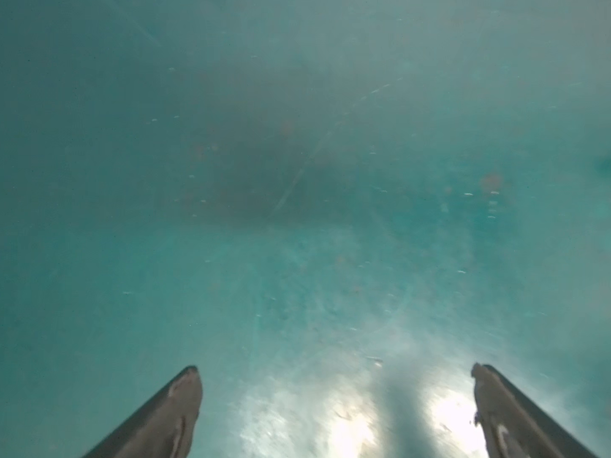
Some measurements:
- Find the distance between pixel (406,423) and the camera.
(a) 19.4 centimetres (b) 11.9 centimetres
- a
- Estimate the distance from the camera to pixel (229,310).
(a) 28.3 centimetres (b) 39.9 centimetres (c) 56.1 centimetres (d) 20.2 centimetres
- d
- What's the camera depth reading for pixel (519,37)?
(a) 20.6 centimetres (b) 42.9 centimetres
- a
- Estimate, in the real 3D scene, the distance from pixel (529,120) to pixel (601,66).
(a) 8.0 centimetres (b) 15.0 centimetres
- a
